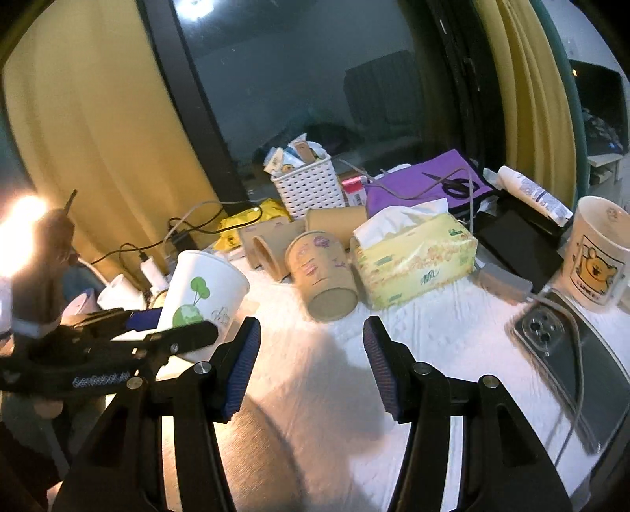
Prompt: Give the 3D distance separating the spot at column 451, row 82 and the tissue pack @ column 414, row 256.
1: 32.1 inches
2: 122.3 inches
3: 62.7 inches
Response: 1

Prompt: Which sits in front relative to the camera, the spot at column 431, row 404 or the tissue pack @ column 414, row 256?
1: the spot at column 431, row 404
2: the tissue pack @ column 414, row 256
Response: 1

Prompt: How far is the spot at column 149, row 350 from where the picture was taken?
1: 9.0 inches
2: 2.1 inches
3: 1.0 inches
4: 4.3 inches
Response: 4

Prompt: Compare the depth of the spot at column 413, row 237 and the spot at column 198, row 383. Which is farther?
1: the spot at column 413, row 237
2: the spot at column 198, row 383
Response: 1

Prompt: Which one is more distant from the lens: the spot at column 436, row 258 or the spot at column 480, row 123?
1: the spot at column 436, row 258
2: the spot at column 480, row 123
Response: 2

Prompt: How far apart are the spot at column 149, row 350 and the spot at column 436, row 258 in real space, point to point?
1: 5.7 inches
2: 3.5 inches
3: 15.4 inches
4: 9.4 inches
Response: 4

